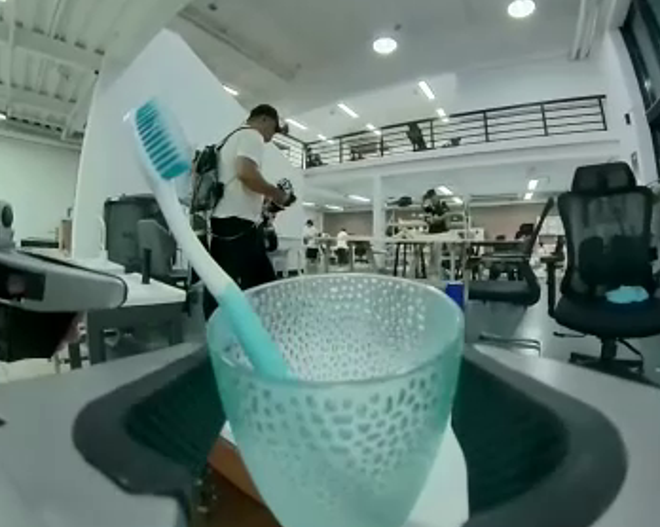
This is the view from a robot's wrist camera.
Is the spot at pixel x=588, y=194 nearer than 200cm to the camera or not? yes
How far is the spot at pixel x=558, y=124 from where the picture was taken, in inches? 165.2in
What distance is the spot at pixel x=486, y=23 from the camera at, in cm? 395.5cm
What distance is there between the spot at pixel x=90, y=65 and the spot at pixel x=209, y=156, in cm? 220.5cm
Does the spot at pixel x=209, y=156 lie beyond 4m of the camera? no
